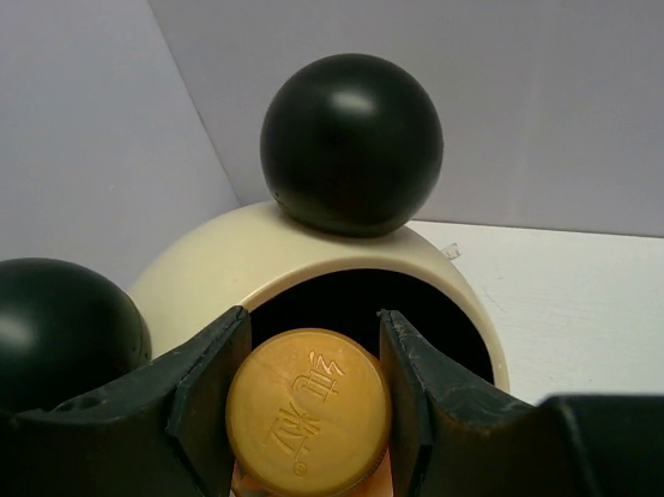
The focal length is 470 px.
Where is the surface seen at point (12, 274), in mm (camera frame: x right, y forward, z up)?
(-101, 147, -8)

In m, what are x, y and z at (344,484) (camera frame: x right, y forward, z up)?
(0.003, 0.101, -0.052)

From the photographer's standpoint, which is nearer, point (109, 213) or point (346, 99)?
point (346, 99)

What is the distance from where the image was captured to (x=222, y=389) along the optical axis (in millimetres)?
111

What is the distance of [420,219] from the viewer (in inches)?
24.74

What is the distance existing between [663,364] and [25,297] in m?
0.533

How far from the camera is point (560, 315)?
1.666ft

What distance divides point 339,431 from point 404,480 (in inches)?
0.67

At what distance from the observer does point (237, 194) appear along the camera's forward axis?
68.8 cm

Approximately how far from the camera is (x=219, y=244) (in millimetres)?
192

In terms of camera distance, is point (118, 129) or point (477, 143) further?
point (477, 143)

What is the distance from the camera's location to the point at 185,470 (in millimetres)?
85

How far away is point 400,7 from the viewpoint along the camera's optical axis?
43.0 centimetres

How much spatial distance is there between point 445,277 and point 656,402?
0.523ft

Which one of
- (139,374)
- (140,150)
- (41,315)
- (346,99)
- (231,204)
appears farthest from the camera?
(231,204)

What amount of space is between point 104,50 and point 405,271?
407 millimetres

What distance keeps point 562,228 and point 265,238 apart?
1.628ft

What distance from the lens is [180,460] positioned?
0.082 m

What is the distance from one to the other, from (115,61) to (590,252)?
55.5 centimetres

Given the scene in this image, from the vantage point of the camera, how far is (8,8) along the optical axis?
0.359 meters

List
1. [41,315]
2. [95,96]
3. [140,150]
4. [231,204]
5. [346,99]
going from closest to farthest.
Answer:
[41,315]
[346,99]
[95,96]
[140,150]
[231,204]

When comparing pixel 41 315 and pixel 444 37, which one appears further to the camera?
pixel 444 37

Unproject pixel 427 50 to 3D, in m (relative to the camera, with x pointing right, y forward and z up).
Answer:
(0.091, 0.453, 0.188)
